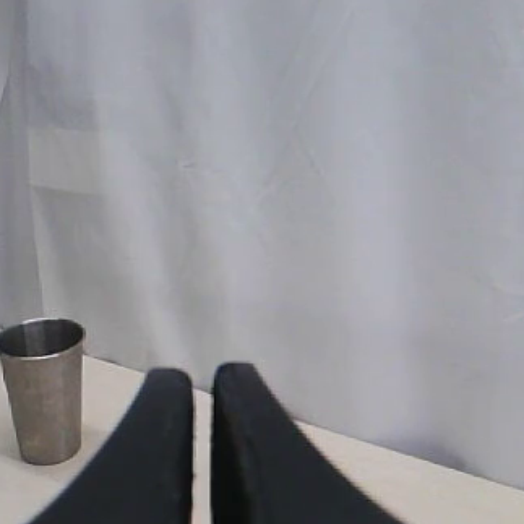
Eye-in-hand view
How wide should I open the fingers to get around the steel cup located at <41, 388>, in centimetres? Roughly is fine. 7 centimetres.
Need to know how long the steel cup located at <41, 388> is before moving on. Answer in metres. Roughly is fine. 0.15 metres.
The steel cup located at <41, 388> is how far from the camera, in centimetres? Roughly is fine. 78 centimetres.
